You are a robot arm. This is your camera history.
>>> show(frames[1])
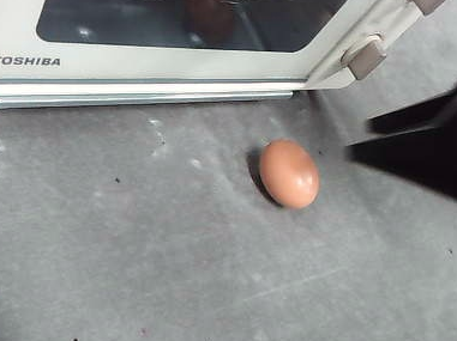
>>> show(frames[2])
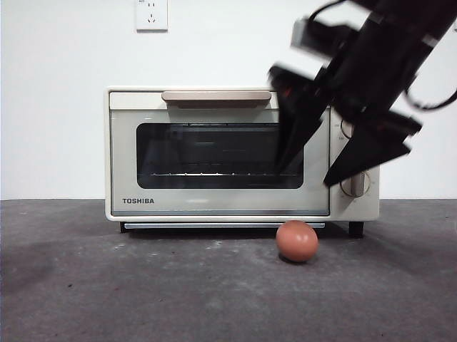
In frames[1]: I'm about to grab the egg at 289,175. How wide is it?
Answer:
about 4.7 centimeters
